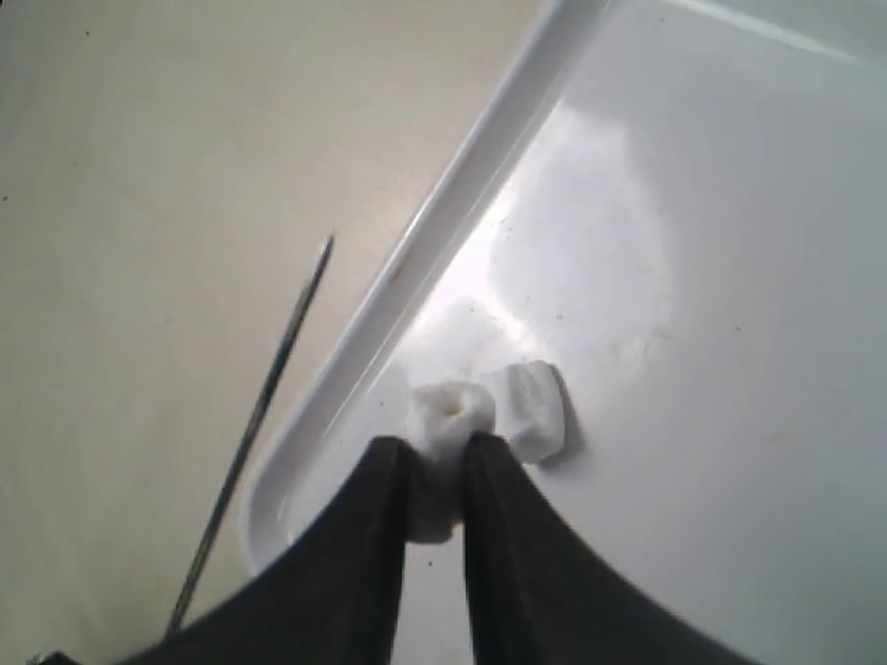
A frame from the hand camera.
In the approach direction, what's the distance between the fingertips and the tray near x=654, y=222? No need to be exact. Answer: 8 cm
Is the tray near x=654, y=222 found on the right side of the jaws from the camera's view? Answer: Yep
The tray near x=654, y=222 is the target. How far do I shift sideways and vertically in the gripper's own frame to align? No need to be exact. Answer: 6 cm to the right / 3 cm up
